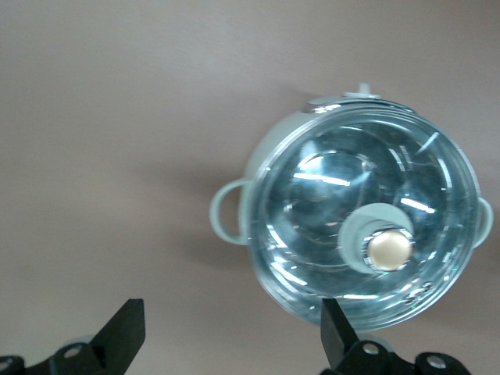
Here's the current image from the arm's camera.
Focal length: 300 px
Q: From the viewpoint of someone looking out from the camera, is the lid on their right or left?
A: right
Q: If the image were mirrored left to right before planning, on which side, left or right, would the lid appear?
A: left
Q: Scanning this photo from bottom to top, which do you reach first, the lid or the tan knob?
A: the tan knob
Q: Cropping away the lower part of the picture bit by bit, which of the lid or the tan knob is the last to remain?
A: the lid
